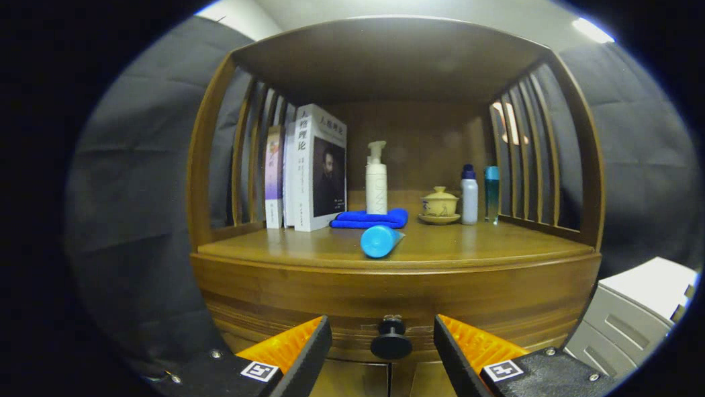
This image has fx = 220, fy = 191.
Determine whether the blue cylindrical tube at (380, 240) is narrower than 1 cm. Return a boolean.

false

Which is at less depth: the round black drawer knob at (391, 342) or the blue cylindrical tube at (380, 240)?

the round black drawer knob

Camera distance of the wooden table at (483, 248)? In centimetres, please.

24.1 cm

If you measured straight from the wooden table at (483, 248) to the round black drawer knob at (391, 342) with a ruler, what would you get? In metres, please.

0.162 m

